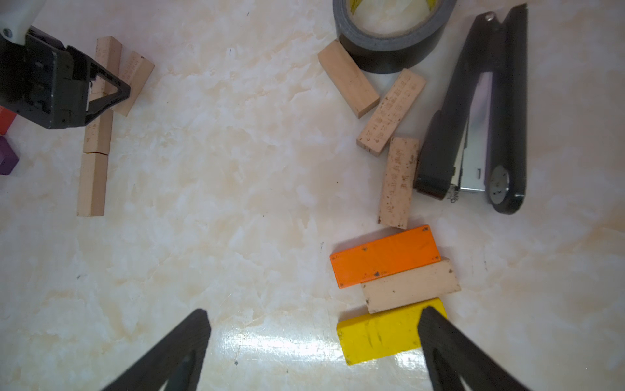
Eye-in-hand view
**Question:** What is the lateral distance, with direction, from the gripper tips to the black stapler seen at [472, 156]?
**Answer:** 12.8 centimeters right.

**Question:** Shift needed to aim at the yellow block seen at [374, 336], excluding any forward motion?
**Answer:** 5.3 centimeters right / 9.3 centimeters down.

**Question:** Left or right of the claw is the orange block seen at [407, 250]?
**Answer:** Right.

**Question:** Distance between end-effector fingertips and the grey tape roll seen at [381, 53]?
**Answer:** 20.8 centimeters.

